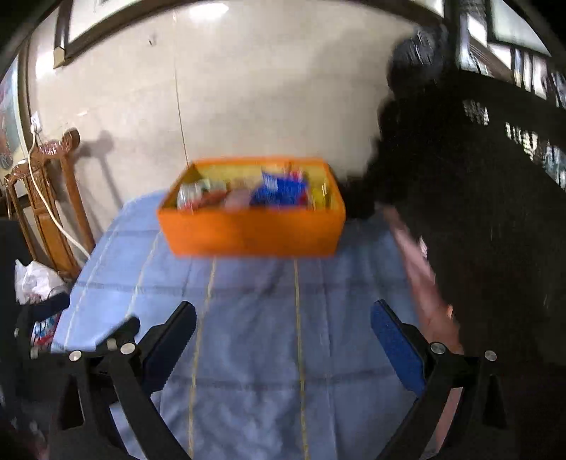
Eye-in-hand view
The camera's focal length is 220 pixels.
Input: The surface at (298, 181) closer than 78 cm to the lens?
Output: yes
Input: What's the camera's distance to the surface at (222, 166)? Round it.
Output: about 50 cm
Input: Tell me whether the surface at (120, 145) is closer to the camera than the surface at (417, 282).
Output: no
Input: i need the depth for the surface at (388, 365)
Round it.
Output: about 26 cm
Input: I need to know which is nearer the camera, the surface at (246, 372) or the surface at (315, 119).
Output: the surface at (246, 372)
Input: What is the true 3D distance from the surface at (222, 166) to the surface at (120, 145)? Round it.
Output: about 32 cm
Input: need distance the surface at (388, 365) to the surface at (315, 119)
Round it.
Output: about 50 cm
